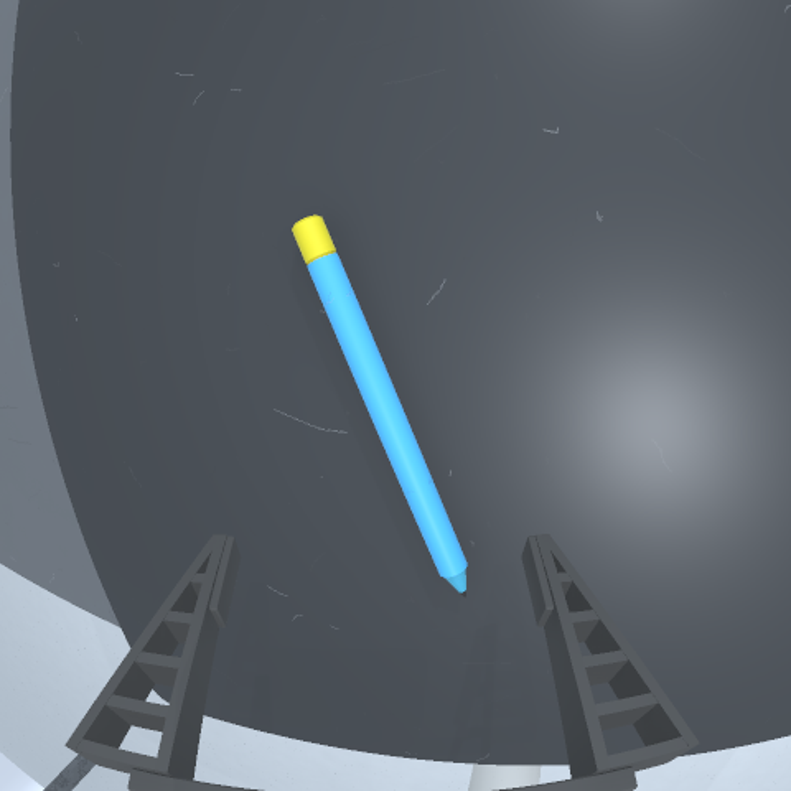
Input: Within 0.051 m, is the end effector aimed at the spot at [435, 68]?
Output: no
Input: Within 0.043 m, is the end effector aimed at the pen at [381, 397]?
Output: yes
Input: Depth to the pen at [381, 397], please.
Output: 0.157 m
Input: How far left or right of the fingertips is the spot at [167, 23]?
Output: left by 0.090 m
